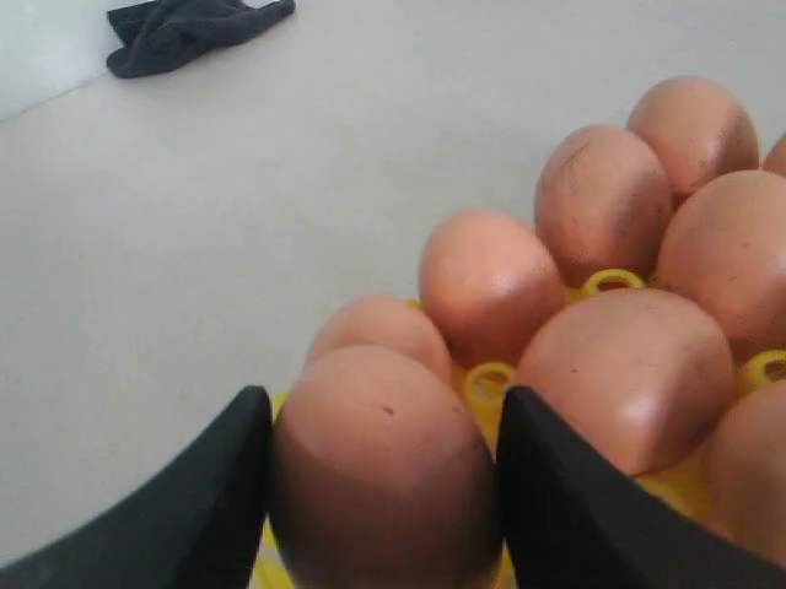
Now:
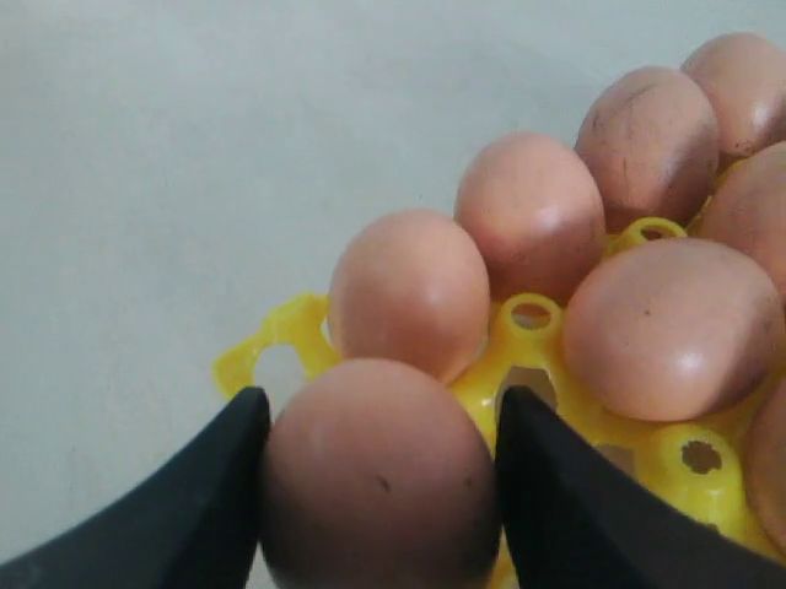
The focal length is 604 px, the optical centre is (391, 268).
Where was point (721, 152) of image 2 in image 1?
[674, 193]
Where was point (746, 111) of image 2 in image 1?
[691, 150]
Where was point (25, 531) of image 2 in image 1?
out of view
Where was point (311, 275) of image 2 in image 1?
hidden
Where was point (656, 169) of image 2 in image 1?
[604, 223]
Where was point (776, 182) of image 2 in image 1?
[711, 220]
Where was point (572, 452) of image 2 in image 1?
on the gripper
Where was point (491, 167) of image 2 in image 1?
[438, 247]
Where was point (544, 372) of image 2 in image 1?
hidden
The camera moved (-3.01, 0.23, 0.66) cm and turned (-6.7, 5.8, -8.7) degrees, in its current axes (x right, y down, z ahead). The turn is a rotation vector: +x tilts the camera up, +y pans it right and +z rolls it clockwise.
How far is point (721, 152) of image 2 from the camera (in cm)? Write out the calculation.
In image 1: (674, 193)
Lens distortion: small
With the camera's turn undone = (674, 193) rotated by (6.7, -5.8, 8.7) degrees = (620, 163)
Disparity in x = 620 - 721 = -101 px
Pixels from centre = 620 - 391 = 229 px
Depth = (focal length * move right - pixels from centre * move ahead) / disparity = (604 * (-3.01) - 229 * 0.66) / (-101) = (-1818.04 - 151.14) / (-101) = -1969.18 / (-101) = 19.5 cm
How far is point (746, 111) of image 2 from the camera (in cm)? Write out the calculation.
In image 1: (691, 150)
Lens distortion: small
With the camera's turn undone = (691, 150) rotated by (6.7, -5.8, 8.7) degrees = (644, 124)
Disparity in x = 644 - 746 = -102 px
Pixels from centre = 644 - 391 = 253 px
Depth = (focal length * move right - pixels from centre * move ahead) / disparity = (604 * (-3.01) - 253 * 0.66) / (-102) = (-1818.04 - 166.98) / (-102) = -1985.02 / (-102) = 19.5 cm
